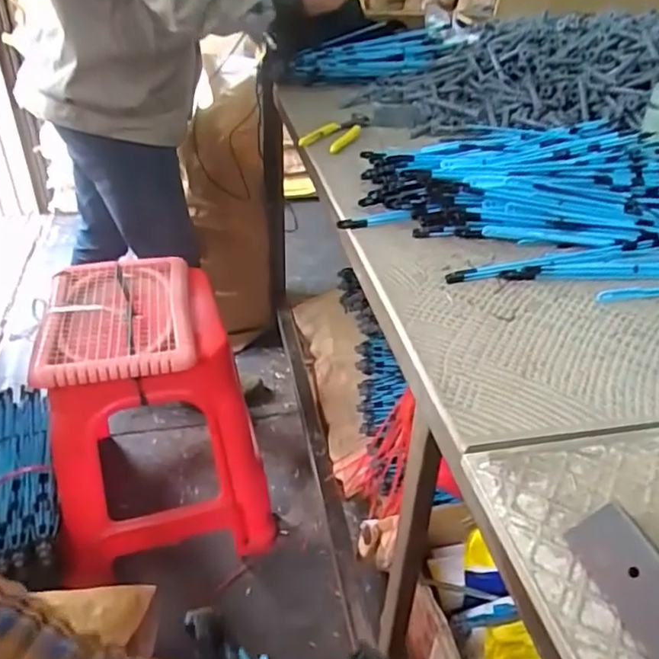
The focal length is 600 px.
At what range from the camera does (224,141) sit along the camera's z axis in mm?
1336

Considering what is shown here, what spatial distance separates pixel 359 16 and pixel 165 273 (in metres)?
0.574

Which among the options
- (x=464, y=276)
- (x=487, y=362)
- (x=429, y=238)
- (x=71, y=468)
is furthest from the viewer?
(x=71, y=468)

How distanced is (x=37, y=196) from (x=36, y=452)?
1.447 metres

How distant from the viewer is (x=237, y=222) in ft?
4.974

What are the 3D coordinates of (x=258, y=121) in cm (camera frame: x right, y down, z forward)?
(-15.3, -44.8, 128.7)

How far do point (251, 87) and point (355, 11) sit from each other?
0.313 metres

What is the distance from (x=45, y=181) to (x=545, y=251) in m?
2.046

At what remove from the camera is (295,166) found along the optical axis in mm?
2341

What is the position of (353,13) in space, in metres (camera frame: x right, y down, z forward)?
(0.042, -0.549, 1.034)

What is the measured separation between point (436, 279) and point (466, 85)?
1.970ft

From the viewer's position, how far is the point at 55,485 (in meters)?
1.018

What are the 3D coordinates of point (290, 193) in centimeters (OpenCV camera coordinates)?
(-16.2, -56.9, 249.9)

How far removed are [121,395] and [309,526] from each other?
51.5 centimetres

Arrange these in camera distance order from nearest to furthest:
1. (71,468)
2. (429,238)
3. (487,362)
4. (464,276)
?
(487,362) < (464,276) < (429,238) < (71,468)

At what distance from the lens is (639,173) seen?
0.658m

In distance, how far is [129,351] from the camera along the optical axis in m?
0.923

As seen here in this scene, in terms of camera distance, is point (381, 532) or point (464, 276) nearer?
point (464, 276)

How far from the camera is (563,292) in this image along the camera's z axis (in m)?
0.572

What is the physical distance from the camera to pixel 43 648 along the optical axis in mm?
306

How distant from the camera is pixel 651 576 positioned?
0.311 m

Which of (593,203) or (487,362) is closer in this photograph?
(487,362)

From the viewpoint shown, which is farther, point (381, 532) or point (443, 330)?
point (381, 532)
